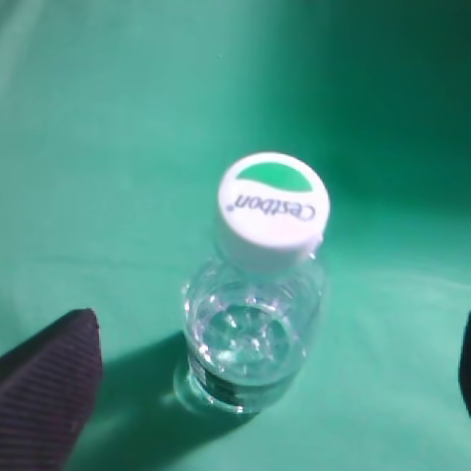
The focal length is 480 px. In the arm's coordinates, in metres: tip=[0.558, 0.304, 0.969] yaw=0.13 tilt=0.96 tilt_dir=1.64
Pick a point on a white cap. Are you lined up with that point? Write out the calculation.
White cap: pixel (273, 200)
Going straight down, the gripper lands at: (251, 455)
Offset right in the image ≈ -0.004 m
Offset up in the image ≈ 0.034 m
Image right, in the arm's axes = (cos(yaw), sin(yaw)) = (cos(0.13), sin(0.13)) = (0.992, 0.130)
Image up, in the arm's axes = (-sin(yaw), cos(yaw)) = (-0.130, 0.992)
Move = offset right · image right + offset up · image up = -0.004 · (0.992, 0.130) + 0.034 · (-0.130, 0.992) = (-0.008, 0.033) m
Goal = tip + move = (0.558, 0.304) + (-0.008, 0.033) = (0.550, 0.337) m
Length of the move = √((-0.008)² + 0.033²) = 0.034 m
Lined up (within 0.02 m)? 0.034 ≥ 0.02, so no
